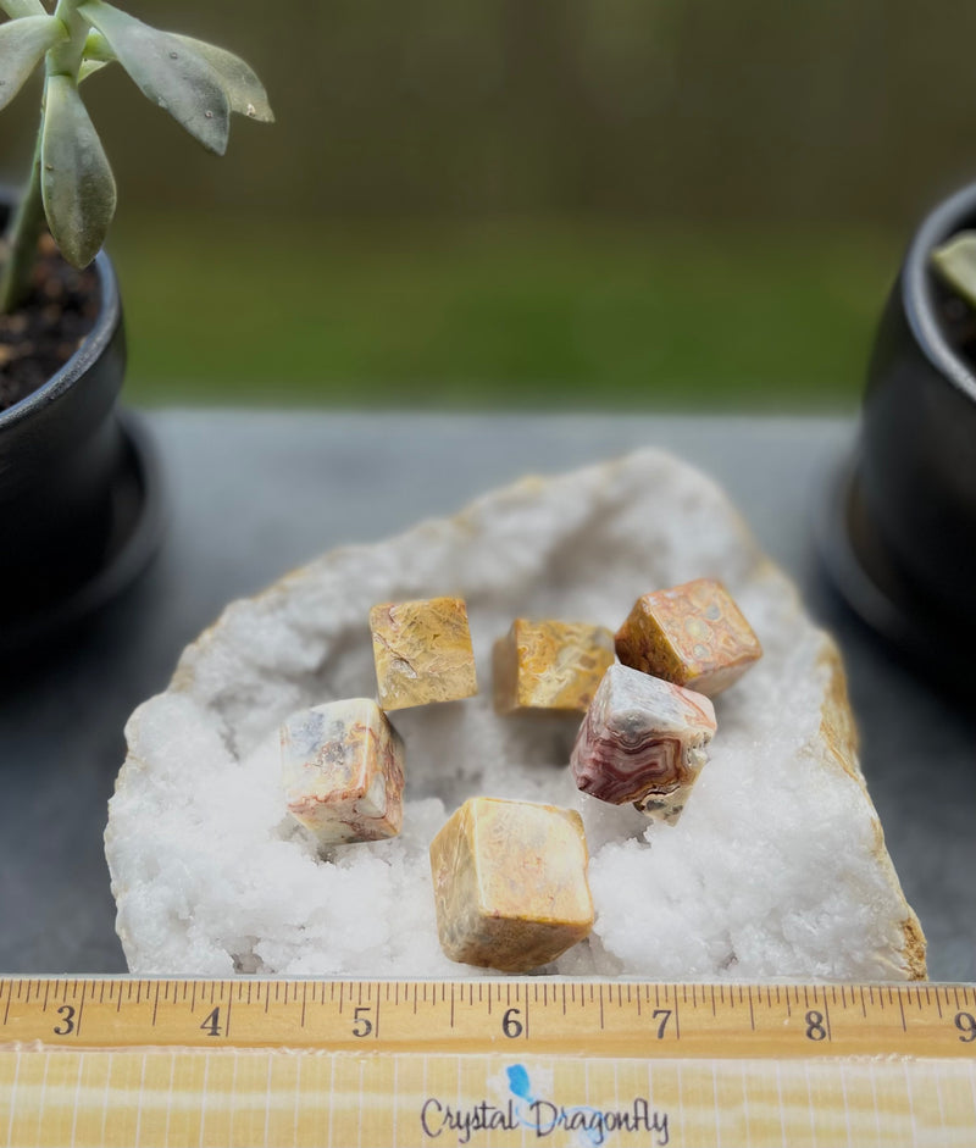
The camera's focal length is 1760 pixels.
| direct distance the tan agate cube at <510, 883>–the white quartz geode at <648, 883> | 3.4 centimeters |
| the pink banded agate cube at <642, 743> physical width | 2.6 centimeters |
